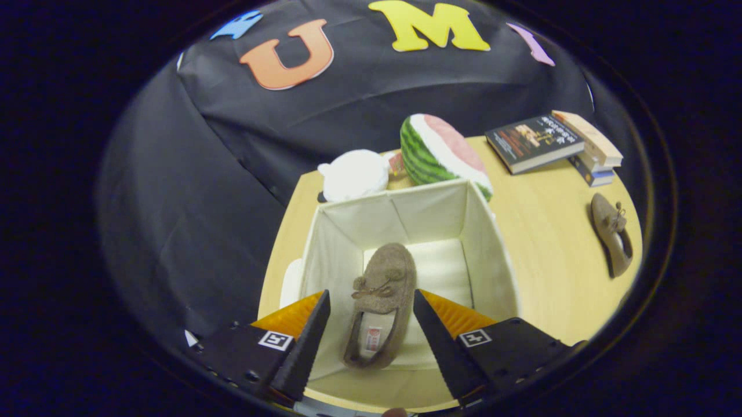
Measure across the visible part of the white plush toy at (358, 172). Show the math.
True size: about 15.0 cm
Edge pixels: (324, 181), (389, 166)
Apparent size = sqrt((389 - 324)^2 + (181 - 166)^2) = 67 px
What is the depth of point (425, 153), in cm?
31.3
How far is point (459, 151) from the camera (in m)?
0.30
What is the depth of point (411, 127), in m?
0.35
